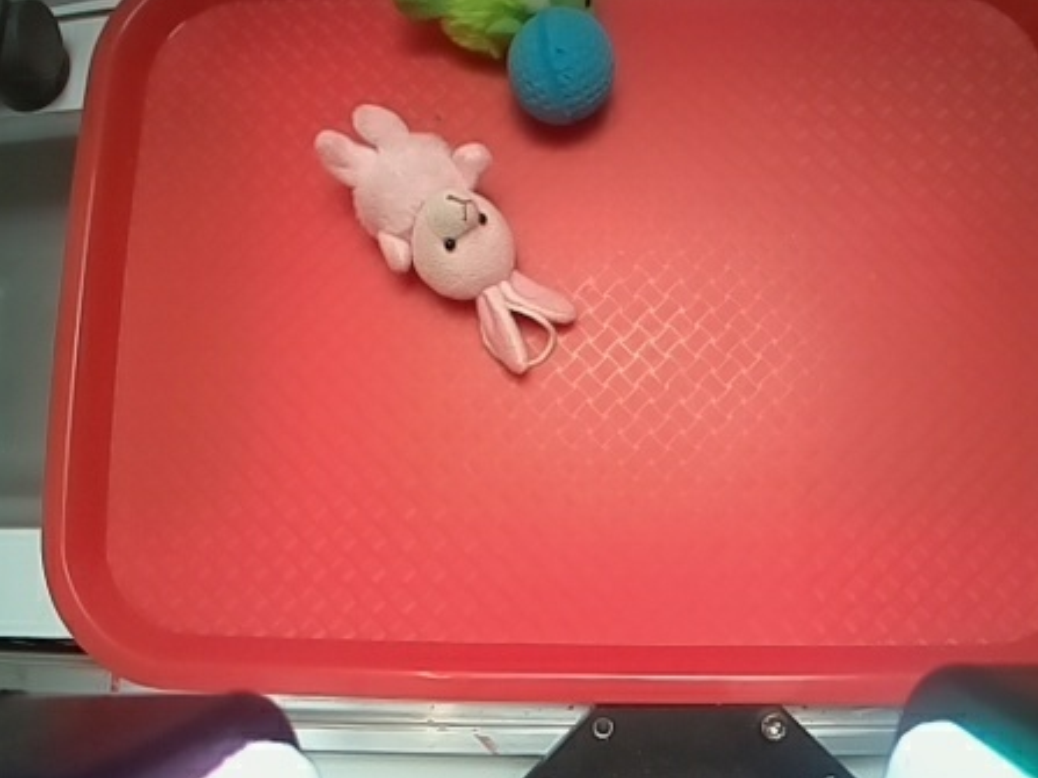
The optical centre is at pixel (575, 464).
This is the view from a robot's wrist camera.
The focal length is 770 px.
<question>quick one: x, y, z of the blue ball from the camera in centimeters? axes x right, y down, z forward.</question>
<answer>(-0.7, -16.6, 30.4)</answer>
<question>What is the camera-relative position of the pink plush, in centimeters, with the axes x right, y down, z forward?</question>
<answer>(-6.3, -10.3, 30.7)</answer>
